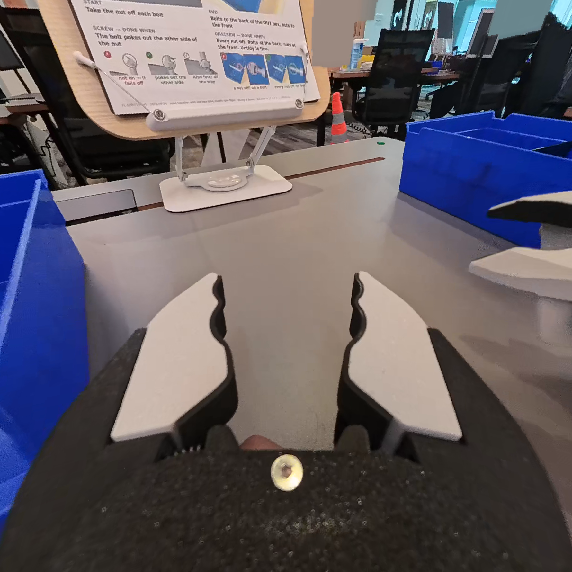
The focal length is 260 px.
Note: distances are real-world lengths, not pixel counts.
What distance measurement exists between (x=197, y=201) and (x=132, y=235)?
4.83 inches

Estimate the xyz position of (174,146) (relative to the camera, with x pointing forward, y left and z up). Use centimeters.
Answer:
(169.4, 71.6, 88.9)

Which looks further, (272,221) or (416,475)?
(272,221)

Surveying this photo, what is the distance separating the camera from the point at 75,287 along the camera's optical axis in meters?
0.243

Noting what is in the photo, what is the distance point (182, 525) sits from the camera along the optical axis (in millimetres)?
42

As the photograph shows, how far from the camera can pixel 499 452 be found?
54 millimetres

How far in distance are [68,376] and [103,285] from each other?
0.514 ft

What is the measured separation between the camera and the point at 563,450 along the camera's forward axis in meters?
0.154

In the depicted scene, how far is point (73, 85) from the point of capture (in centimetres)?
29.1

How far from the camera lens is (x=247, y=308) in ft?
0.832

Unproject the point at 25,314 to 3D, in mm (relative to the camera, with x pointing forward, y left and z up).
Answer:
(130, 129, -14)

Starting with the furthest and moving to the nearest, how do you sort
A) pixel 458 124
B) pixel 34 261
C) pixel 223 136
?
pixel 223 136, pixel 458 124, pixel 34 261

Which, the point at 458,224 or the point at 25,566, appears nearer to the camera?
the point at 25,566

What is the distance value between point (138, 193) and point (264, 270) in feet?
1.118

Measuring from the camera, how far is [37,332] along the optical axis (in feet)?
0.451

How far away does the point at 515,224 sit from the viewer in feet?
1.037

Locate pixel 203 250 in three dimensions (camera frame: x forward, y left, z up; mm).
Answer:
(336, 106, 46)

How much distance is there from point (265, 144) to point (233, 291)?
0.312m

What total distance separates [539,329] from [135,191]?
1.932ft

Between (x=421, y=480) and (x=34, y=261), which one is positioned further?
(x=34, y=261)

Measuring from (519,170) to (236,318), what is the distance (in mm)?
354

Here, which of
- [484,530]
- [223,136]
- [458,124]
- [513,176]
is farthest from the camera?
[223,136]

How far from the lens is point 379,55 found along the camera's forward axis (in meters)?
2.188
